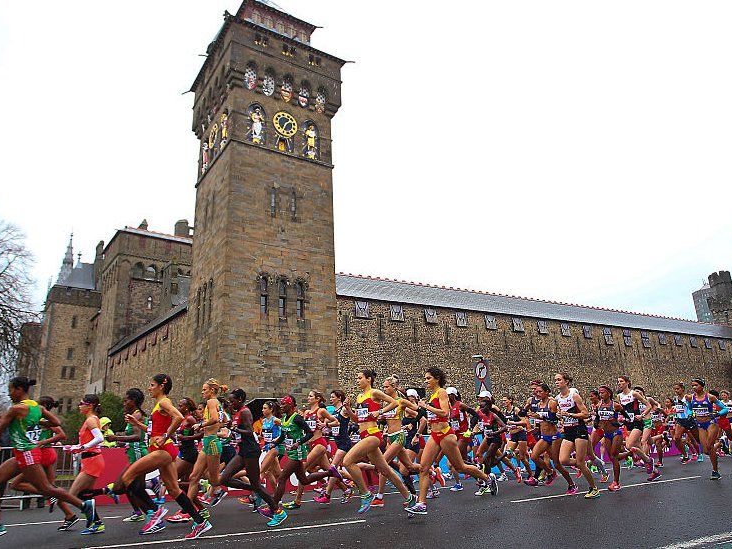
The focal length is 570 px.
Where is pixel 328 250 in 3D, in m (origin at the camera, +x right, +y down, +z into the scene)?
(-1.83, -1.15, 27.16)

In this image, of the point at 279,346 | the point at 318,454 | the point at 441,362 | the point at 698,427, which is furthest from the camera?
the point at 441,362

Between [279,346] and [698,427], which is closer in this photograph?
[698,427]

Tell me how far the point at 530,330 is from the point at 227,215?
2390cm

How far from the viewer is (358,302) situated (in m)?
31.8

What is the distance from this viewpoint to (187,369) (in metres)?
26.8

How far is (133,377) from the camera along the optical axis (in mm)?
37081

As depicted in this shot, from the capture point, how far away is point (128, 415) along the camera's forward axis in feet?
26.0

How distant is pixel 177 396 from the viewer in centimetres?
2964

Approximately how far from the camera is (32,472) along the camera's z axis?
269 inches

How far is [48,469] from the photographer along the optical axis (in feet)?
27.1

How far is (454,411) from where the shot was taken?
11.6m

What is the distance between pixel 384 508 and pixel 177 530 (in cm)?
334

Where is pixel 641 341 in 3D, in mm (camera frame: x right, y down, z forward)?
(21370, 5224, 46213)

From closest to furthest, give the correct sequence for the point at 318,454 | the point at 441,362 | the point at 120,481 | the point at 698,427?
the point at 120,481 < the point at 318,454 < the point at 698,427 < the point at 441,362

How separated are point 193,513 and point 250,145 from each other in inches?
844

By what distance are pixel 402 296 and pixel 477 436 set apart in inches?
836

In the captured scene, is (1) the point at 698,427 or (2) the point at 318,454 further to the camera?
(1) the point at 698,427

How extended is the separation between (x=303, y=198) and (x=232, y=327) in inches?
295

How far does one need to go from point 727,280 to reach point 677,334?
31210mm

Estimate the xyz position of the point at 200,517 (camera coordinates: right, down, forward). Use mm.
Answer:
(-2112, 3094, 7088)

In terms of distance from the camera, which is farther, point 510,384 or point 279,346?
point 510,384

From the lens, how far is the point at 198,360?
2491 cm
